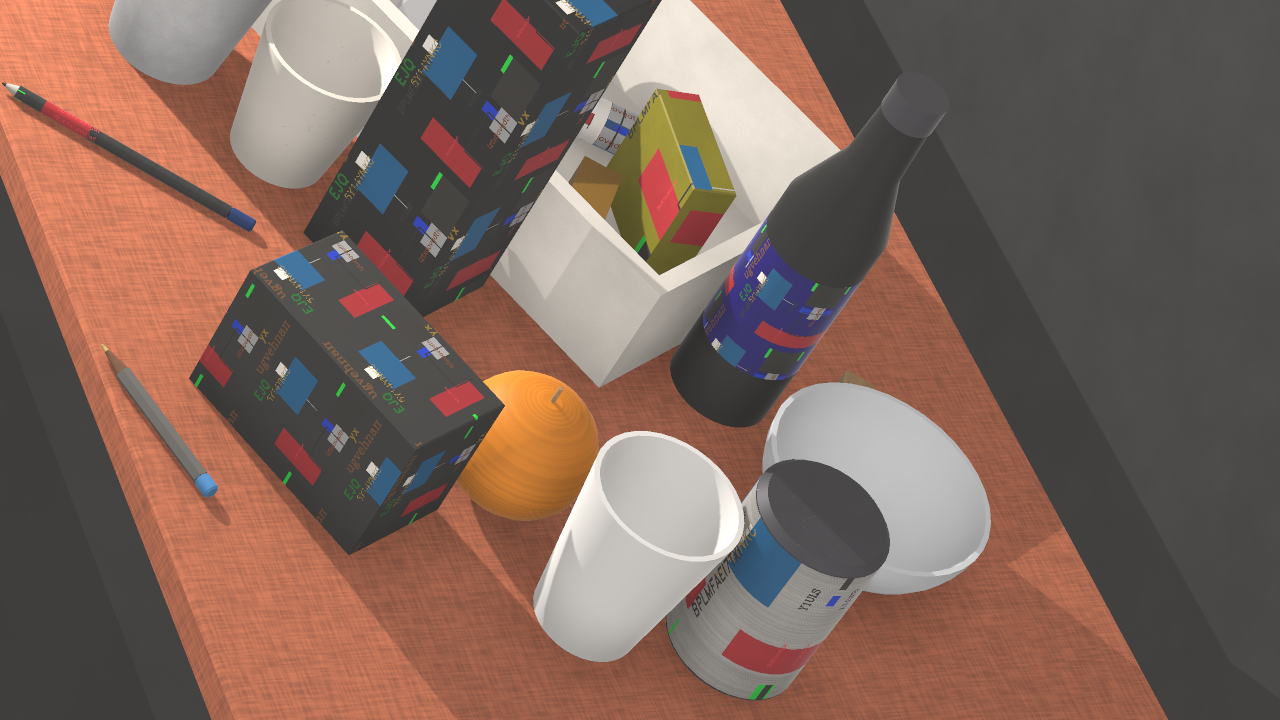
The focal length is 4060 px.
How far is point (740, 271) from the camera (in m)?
2.14
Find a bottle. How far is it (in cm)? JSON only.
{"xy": [804, 264], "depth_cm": 210.1}
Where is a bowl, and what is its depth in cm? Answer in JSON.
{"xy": [895, 473], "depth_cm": 218.9}
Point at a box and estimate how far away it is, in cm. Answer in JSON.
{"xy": [345, 391], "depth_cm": 195.5}
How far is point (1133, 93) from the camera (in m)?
2.47
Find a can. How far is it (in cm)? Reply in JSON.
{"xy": [781, 580], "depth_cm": 198.3}
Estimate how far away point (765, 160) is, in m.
2.28
